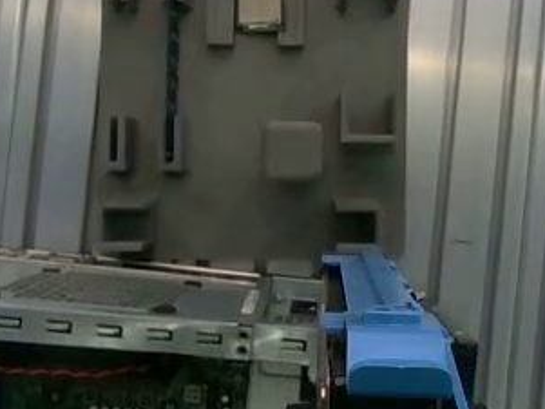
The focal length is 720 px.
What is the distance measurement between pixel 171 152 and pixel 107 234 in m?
0.07

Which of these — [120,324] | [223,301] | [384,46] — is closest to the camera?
[120,324]

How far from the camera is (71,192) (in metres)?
0.50

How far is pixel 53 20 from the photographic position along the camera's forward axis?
1.642ft

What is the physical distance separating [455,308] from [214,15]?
25.8 cm

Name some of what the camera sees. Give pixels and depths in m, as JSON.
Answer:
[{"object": "small square silver chip", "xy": [261, 4], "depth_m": 0.473}]

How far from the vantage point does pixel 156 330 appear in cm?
32.8

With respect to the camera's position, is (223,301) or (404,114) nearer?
(223,301)

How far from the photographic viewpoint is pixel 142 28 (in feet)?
1.60

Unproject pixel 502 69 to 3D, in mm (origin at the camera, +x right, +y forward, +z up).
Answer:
(161, 486, 94)

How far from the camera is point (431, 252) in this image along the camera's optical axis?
0.49 m

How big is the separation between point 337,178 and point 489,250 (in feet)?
0.39

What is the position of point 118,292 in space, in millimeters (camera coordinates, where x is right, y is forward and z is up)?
(-77, 376, -44)

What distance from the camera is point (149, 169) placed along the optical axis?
49.1 centimetres

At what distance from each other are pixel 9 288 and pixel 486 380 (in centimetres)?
31.6

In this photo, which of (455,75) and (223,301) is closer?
(223,301)

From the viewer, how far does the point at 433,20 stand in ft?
1.60

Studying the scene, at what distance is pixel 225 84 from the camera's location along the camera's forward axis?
1.596 ft
